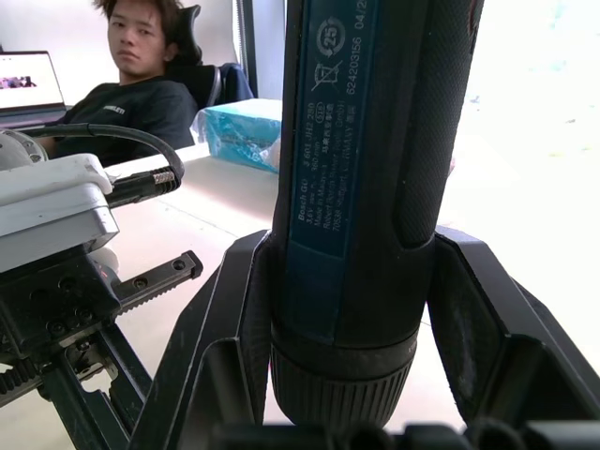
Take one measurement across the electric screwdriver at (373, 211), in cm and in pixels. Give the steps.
Actual span: about 3.2 cm
Endpoints: (277, 205), (437, 216)
Apparent span = sqrt((437 - 277)^2 + (216 - 205)^2) = 160 px
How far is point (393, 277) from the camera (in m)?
0.072
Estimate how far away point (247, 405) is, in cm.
6.7
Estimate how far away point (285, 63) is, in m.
0.068
